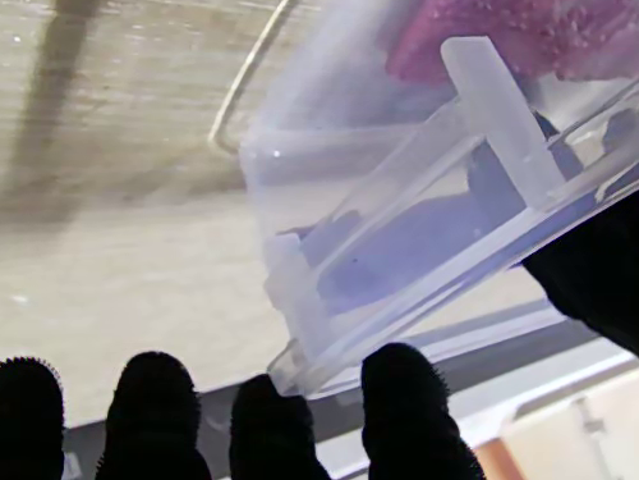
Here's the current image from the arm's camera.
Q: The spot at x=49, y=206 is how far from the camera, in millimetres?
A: Its depth is about 185 mm.
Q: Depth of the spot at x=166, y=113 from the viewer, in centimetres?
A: About 16.4 cm from the camera.
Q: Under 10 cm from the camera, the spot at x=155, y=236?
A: nope
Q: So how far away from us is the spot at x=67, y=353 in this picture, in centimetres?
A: About 31.3 cm from the camera.
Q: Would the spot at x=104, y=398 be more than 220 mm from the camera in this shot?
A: yep
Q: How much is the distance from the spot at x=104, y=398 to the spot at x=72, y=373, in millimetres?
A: I'd say 65 mm.
